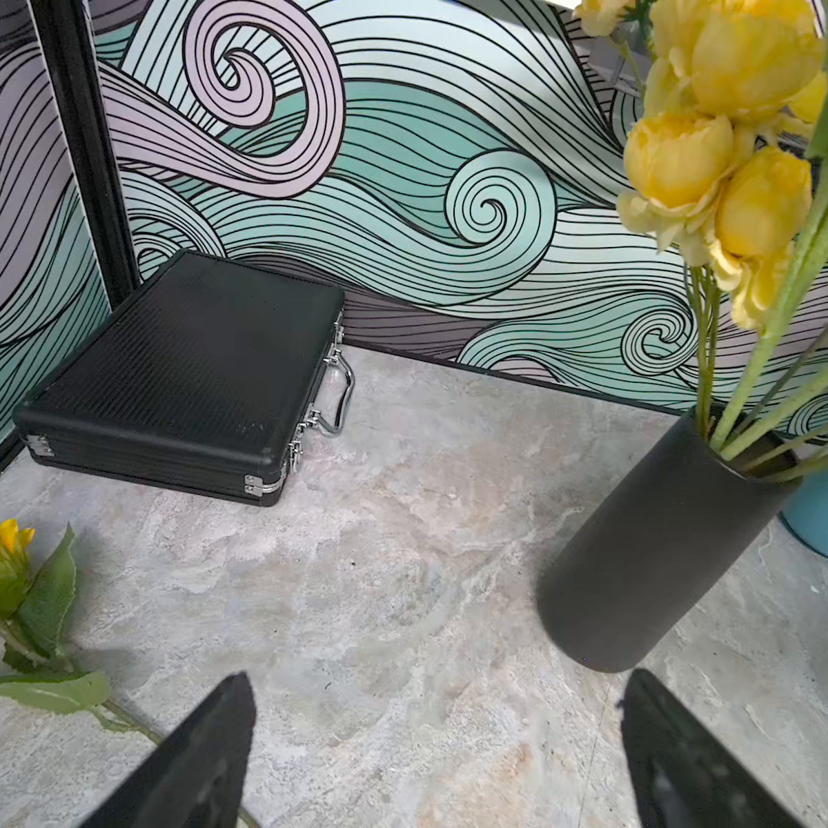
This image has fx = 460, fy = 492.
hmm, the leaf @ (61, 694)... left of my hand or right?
left
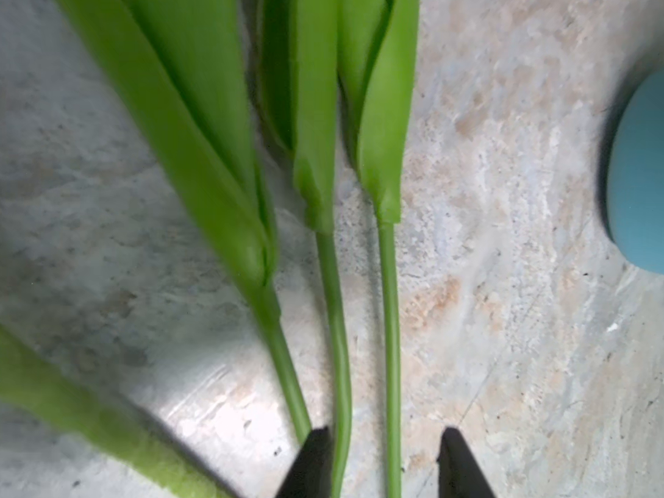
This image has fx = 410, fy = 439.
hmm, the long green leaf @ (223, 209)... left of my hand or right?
left
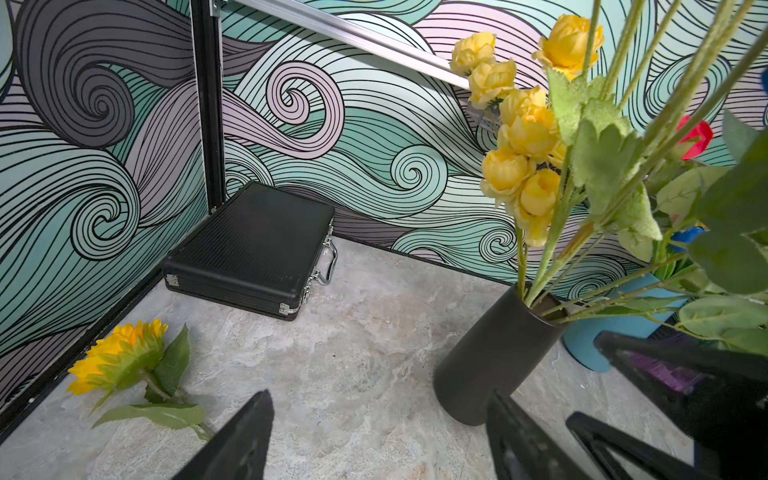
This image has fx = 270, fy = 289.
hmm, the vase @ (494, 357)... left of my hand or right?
right
